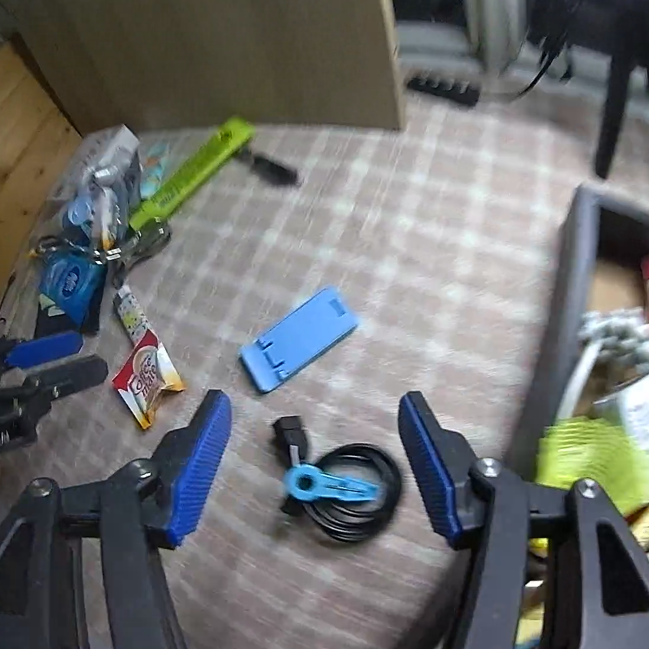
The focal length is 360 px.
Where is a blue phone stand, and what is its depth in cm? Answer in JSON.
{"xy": [298, 341], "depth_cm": 23.5}
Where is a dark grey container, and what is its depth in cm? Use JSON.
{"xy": [561, 323], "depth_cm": 15.4}
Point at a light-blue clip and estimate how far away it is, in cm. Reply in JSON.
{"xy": [348, 491], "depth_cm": 17.7}
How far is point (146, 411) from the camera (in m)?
0.251
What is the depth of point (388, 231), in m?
0.250
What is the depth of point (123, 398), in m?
0.261
